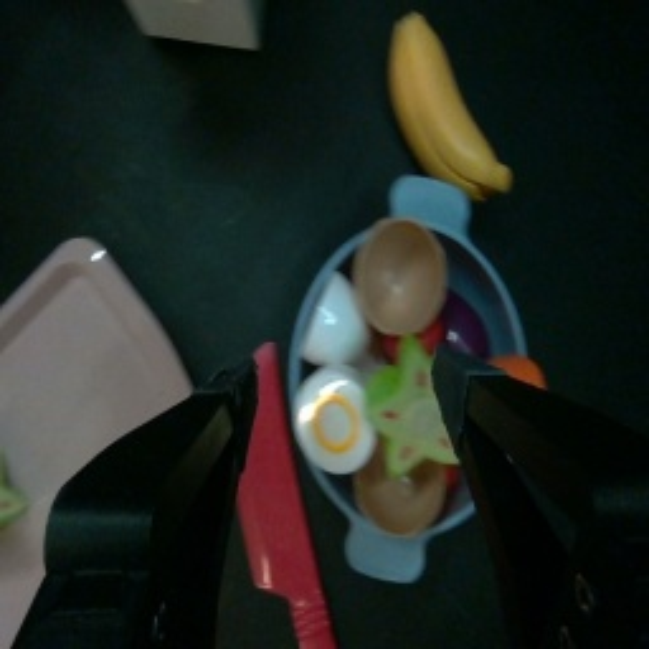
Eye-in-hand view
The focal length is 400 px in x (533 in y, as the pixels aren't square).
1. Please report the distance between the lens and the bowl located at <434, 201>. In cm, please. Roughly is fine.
Roughly 30 centimetres.
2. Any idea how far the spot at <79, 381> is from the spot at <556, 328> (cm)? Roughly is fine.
Roughly 37 centimetres.
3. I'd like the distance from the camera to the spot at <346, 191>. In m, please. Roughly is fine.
Roughly 0.31 metres.
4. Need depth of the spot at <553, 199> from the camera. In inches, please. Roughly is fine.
Roughly 13 inches.
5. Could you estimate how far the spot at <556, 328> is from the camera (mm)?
Roughly 314 millimetres.
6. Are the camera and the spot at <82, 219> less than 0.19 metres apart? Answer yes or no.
No.
